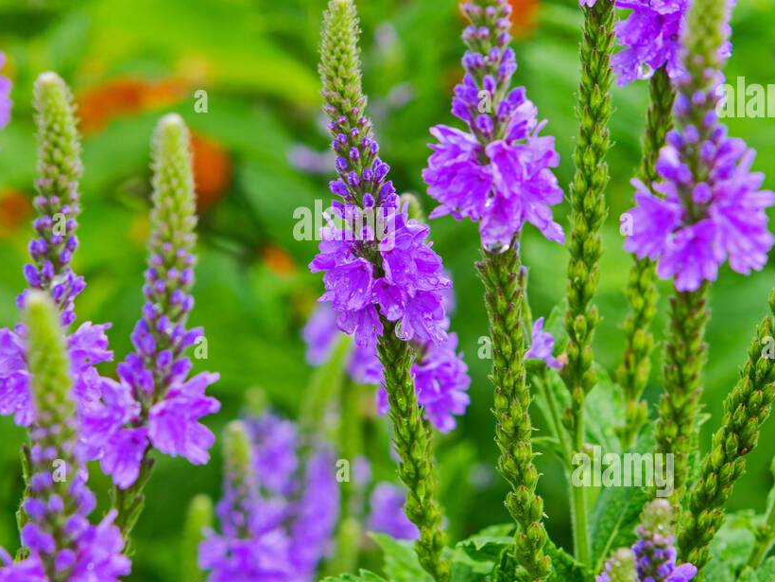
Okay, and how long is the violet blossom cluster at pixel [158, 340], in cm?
about 10 centimetres

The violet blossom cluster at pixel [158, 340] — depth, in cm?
about 57 centimetres

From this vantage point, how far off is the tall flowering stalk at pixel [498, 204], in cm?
about 55 centimetres

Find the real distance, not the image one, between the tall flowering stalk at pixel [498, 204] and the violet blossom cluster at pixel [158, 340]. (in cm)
about 10 centimetres

